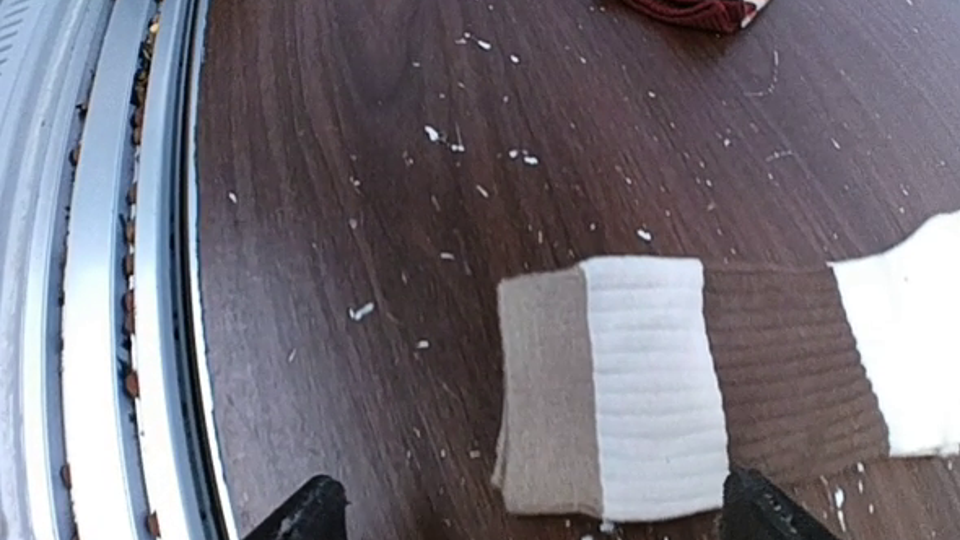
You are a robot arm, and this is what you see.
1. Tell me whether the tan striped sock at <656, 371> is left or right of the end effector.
right
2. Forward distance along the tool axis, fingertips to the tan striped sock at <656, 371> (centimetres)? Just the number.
7.0
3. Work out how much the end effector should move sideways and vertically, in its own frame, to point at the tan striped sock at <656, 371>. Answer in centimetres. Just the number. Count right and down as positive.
[3.9, 2.5]
